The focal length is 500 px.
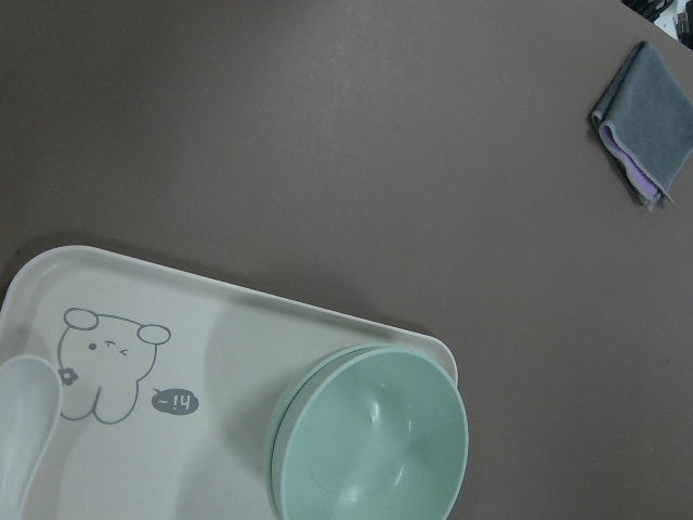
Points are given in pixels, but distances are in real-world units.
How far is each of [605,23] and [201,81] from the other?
40.6cm

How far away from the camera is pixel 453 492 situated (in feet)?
1.07

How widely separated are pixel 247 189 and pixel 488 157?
8.33 inches

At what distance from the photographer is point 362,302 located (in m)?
0.37

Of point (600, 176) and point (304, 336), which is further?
point (600, 176)

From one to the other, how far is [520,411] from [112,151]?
14.83 inches

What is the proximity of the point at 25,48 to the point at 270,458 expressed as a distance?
0.887 feet

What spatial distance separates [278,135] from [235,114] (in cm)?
3.2

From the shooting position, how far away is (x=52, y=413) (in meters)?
0.28

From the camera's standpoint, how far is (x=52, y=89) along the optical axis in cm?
28.9

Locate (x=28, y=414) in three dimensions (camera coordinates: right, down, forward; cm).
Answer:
(-17.3, 8.2, 27.2)

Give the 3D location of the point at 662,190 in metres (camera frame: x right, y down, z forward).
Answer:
(0.319, -0.074, 0.508)

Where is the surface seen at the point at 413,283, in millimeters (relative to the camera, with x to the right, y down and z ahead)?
(52, 16, 393)

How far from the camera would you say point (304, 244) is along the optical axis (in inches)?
13.96

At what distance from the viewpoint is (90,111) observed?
0.975 ft

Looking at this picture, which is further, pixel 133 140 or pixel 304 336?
pixel 304 336

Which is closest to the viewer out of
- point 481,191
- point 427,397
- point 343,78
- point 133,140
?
point 133,140

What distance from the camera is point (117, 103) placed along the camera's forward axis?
304 mm

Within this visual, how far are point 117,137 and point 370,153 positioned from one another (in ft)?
0.57

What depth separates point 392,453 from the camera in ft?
1.15

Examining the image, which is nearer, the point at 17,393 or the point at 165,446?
the point at 17,393

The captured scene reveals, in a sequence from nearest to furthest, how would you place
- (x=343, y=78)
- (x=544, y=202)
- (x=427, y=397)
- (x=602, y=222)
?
(x=427, y=397), (x=343, y=78), (x=544, y=202), (x=602, y=222)

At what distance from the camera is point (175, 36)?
0.32 metres
